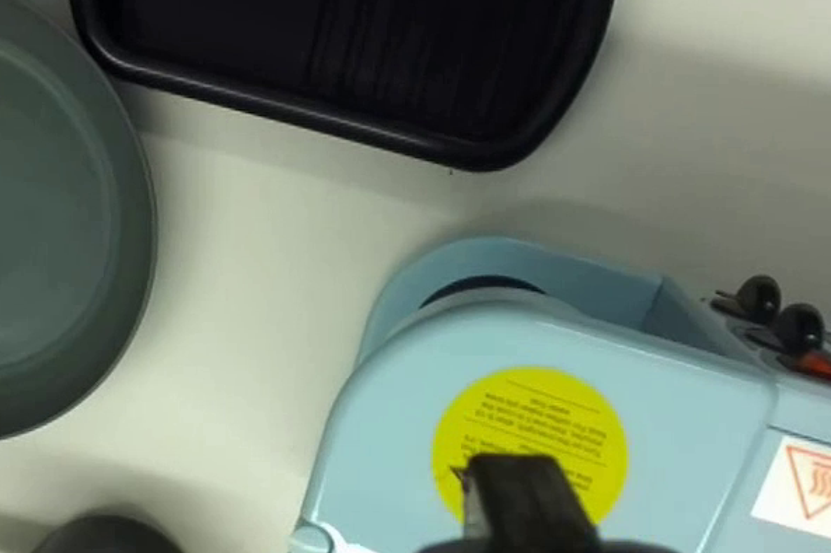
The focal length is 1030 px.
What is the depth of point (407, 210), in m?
0.533
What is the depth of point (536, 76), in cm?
49.4
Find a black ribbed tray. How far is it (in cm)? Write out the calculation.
Pixel: (380, 13)
Opposite edges: (79, 28), (604, 28)
Apparent span = 604 - 79 = 525 px
Actual span ≈ 25.4 cm
Distance from the camera = focal length × actual span / apparent span = 1030 × 25.4 / 525 = 49.8 cm
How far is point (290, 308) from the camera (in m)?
0.559
